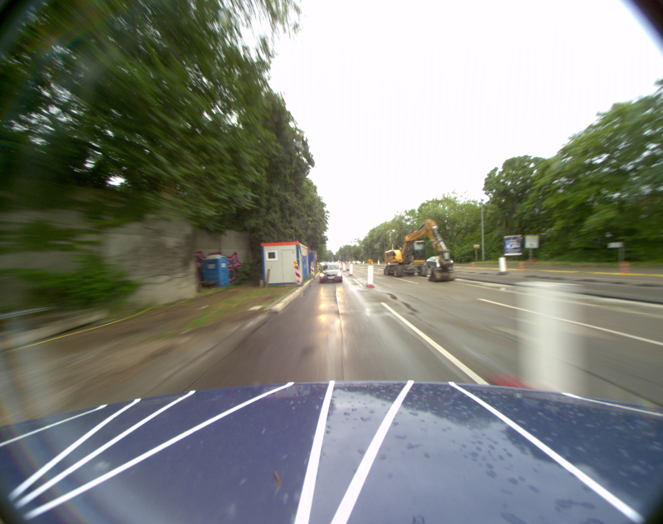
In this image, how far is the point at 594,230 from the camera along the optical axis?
2104 cm

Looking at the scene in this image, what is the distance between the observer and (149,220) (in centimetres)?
884

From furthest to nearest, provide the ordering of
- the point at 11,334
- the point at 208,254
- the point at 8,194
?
the point at 208,254
the point at 8,194
the point at 11,334

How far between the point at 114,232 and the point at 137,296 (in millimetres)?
2357

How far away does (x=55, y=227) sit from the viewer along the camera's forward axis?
7.22 m

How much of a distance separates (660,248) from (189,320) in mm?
35429

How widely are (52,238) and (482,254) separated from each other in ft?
152

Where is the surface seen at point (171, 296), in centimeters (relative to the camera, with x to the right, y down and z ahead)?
(-662, 132, 954)

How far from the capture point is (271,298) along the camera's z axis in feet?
35.5

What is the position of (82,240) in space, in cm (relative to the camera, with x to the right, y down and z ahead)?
(-819, -78, 761)

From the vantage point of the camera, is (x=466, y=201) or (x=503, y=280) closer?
(x=503, y=280)

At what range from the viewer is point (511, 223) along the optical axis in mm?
35051

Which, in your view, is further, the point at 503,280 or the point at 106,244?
the point at 503,280

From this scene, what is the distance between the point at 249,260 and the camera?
1838 centimetres

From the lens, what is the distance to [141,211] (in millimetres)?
8578

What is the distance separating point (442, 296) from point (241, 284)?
44.9 feet

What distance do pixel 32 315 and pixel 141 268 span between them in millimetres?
2867

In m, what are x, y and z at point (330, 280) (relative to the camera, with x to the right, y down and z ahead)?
(-0.17, 1.19, 17.61)

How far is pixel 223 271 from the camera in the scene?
51.8ft

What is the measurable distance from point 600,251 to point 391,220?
54679 millimetres

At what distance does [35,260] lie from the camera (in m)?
6.89

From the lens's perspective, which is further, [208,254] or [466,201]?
[466,201]

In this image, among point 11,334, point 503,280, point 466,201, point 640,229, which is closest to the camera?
point 11,334
